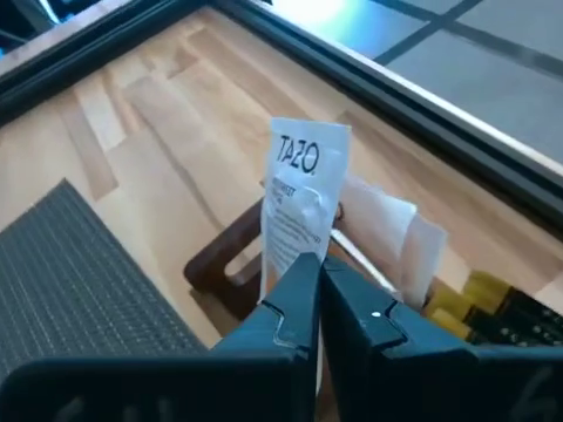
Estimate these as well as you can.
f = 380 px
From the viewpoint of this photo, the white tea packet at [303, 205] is 4.8 inches away.
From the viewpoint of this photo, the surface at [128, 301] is 9.7 inches away.
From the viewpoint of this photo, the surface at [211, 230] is 10.2 inches away.
